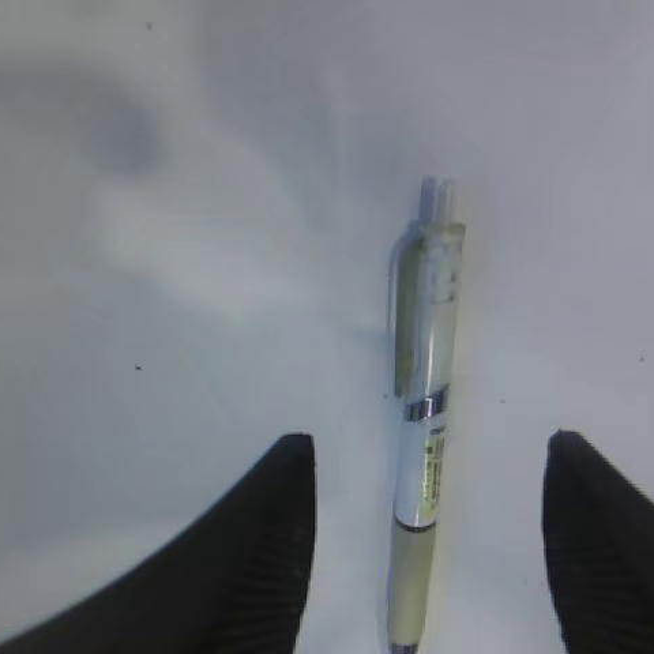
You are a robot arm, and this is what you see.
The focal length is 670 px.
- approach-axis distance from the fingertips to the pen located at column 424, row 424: 51 mm
